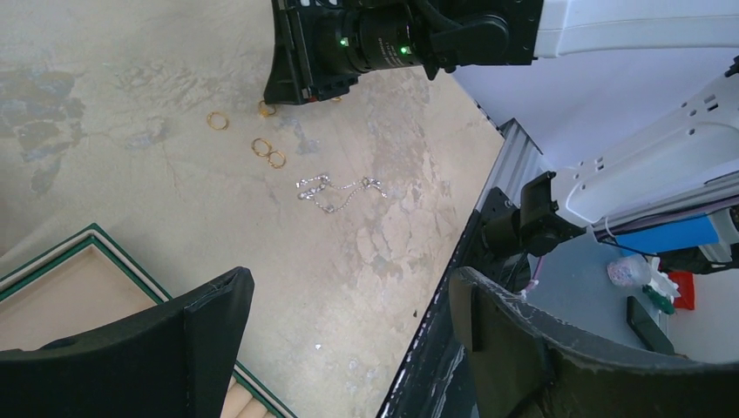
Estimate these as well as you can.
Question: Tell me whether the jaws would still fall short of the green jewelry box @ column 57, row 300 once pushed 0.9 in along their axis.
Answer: Yes.

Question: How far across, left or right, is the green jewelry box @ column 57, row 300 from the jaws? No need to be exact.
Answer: Best guess: 8 in to the left.

